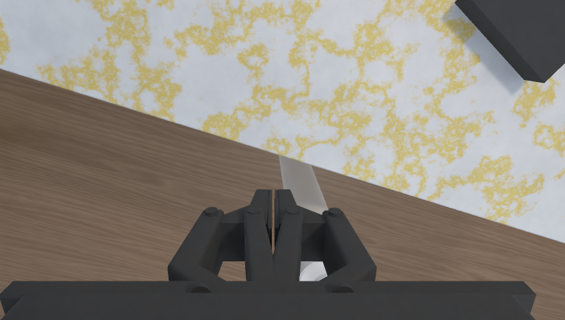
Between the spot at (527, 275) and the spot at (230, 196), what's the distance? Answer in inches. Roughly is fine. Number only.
57
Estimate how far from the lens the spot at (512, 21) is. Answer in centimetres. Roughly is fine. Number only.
42
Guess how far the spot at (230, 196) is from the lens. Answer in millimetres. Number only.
1459
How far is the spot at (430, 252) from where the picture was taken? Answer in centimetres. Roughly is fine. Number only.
161
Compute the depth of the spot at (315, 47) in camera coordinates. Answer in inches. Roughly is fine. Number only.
18
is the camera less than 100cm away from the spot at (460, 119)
Yes.
